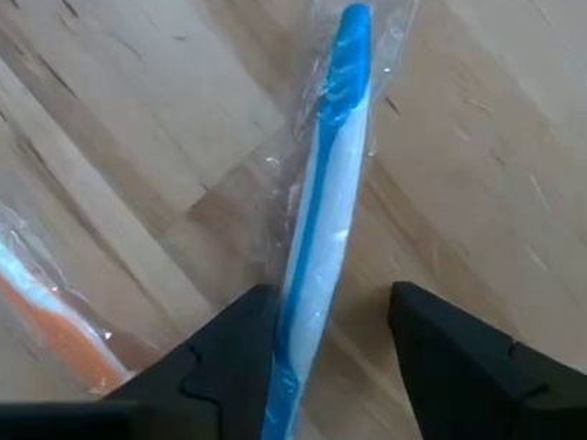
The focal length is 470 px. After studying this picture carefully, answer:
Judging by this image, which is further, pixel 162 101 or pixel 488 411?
pixel 162 101

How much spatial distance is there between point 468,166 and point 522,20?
3.2 centimetres

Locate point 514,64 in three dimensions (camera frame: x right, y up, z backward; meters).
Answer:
(0.046, 0.032, -0.096)

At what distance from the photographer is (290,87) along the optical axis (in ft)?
0.329

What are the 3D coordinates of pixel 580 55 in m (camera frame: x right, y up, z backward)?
(0.059, 0.034, -0.095)

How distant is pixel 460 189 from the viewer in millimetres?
99

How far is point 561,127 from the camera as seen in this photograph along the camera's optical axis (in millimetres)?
96

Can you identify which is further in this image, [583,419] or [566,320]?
[566,320]

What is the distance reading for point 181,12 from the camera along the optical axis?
3.99 inches

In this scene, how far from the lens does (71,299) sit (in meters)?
0.108

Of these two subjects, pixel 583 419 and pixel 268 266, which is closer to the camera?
pixel 583 419

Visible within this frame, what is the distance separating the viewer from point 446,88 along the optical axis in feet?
0.320

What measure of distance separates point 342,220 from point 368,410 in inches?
1.73

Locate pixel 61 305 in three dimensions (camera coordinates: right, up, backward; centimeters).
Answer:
(-5.4, -2.0, -10.9)

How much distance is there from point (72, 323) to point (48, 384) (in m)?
0.016

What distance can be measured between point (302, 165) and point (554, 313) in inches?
2.47

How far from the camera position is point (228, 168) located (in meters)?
0.103

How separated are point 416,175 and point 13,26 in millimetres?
96

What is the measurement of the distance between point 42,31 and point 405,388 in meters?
0.111

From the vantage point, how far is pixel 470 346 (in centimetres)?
7.1

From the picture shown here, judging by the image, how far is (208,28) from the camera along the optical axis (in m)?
0.101
